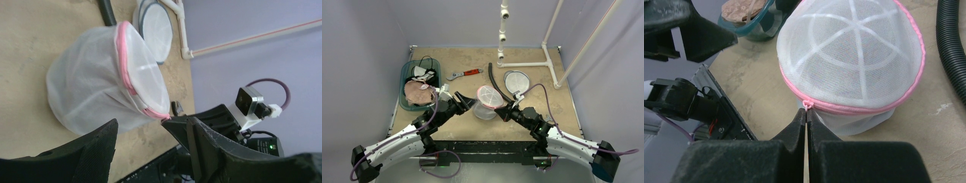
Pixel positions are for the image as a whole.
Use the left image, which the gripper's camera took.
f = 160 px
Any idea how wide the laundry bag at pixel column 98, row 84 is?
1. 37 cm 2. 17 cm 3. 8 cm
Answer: 2
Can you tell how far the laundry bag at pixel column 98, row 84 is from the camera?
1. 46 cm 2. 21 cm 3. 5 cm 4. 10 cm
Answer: 2
